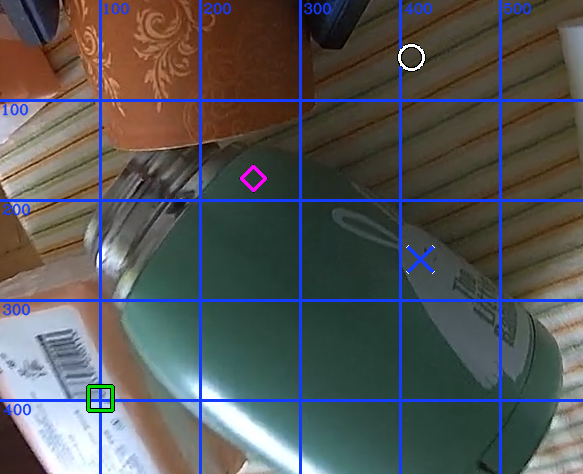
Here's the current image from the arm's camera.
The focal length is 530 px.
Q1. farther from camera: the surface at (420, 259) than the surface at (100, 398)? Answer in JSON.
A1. {"result": false}

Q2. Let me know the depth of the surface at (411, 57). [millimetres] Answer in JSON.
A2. {"result_mm": 152}

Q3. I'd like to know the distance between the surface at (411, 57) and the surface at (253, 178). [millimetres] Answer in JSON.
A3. {"result_mm": 67}

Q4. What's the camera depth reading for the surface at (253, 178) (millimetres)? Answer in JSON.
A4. {"result_mm": 125}

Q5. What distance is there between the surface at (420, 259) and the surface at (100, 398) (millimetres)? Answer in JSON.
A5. {"result_mm": 122}

